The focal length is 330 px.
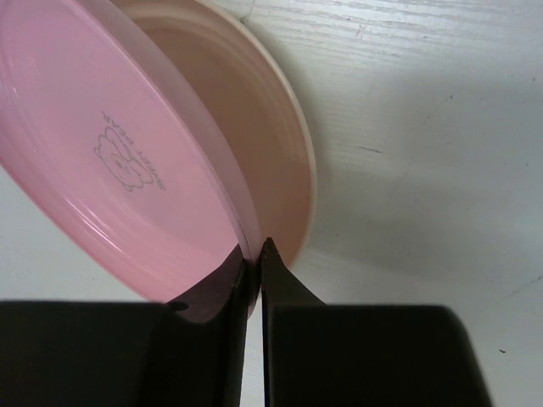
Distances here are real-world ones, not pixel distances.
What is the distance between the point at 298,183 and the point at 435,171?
2.80 inches

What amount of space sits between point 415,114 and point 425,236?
2.63 inches

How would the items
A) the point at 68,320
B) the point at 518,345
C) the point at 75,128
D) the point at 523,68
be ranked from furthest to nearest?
the point at 518,345
the point at 75,128
the point at 523,68
the point at 68,320

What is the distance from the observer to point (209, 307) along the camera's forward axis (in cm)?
7.5

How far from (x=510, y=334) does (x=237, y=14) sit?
23.3 cm

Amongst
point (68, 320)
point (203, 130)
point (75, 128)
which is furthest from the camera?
point (75, 128)

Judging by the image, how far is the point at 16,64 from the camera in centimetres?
15.1

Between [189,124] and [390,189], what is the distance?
0.12m

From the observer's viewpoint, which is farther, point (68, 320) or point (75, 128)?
point (75, 128)

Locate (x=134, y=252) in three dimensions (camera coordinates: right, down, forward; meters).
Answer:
(-0.089, 0.028, 0.216)

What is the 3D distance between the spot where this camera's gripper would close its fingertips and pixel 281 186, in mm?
51

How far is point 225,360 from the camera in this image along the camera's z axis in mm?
69

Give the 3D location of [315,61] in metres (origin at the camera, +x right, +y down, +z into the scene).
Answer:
(0.022, -0.075, 0.168)

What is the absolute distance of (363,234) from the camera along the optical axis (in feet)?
0.64

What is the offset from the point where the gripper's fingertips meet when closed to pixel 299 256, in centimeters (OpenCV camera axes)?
(2.4, 1.4, 6.3)

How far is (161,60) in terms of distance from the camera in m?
0.09

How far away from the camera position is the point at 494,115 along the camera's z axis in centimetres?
15.1

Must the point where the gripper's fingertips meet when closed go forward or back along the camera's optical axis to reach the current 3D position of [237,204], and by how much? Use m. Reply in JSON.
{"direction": "back", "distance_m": 0.039}

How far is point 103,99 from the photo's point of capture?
13.6 cm

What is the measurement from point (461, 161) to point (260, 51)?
114 millimetres

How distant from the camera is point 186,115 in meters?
0.10

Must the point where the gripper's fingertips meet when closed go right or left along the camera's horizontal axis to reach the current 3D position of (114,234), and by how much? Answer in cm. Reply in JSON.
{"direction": "left", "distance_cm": 9.6}

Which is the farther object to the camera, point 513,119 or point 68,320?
point 513,119

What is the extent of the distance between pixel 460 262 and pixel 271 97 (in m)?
0.14

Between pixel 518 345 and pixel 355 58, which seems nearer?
pixel 355 58

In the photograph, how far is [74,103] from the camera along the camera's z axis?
15.0 centimetres

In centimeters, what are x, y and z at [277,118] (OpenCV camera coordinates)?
(0.3, -4.8, 17.7)
